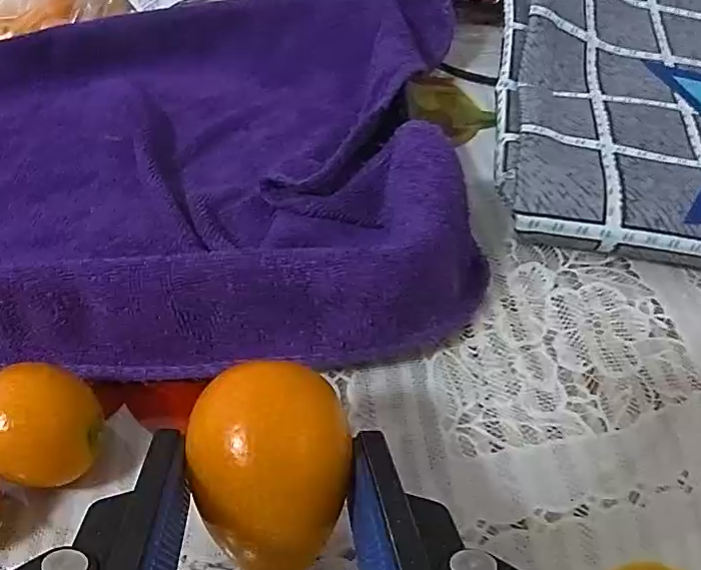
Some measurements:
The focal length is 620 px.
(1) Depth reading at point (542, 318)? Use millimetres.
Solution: Approximately 177 millimetres
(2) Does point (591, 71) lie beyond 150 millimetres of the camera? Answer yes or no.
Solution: Yes
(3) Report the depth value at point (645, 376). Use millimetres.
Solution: Approximately 159 millimetres
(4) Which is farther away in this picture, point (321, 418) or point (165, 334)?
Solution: Point (165, 334)
